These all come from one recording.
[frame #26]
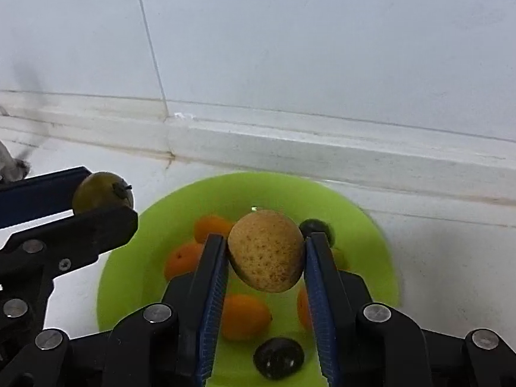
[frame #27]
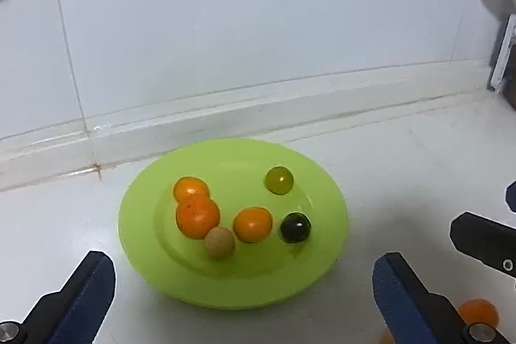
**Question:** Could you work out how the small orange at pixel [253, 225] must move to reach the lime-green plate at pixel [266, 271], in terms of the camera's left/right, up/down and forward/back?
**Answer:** 0.011 meters right / 0.039 meters down / 0.015 meters back

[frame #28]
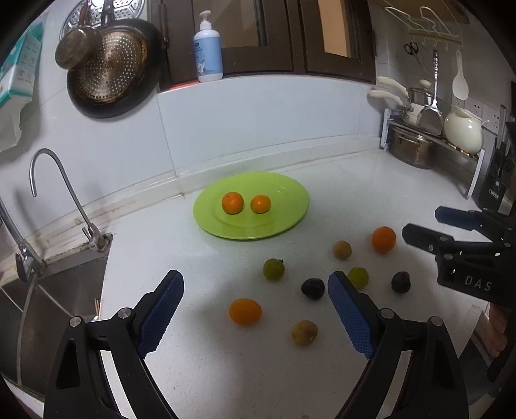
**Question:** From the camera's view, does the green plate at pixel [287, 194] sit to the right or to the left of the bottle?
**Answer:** right

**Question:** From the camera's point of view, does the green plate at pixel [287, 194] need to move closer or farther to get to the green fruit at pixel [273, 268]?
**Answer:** closer

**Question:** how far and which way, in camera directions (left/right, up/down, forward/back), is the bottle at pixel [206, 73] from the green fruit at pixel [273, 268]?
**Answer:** 0.129 meters left / 0.381 meters up / 0.097 meters forward

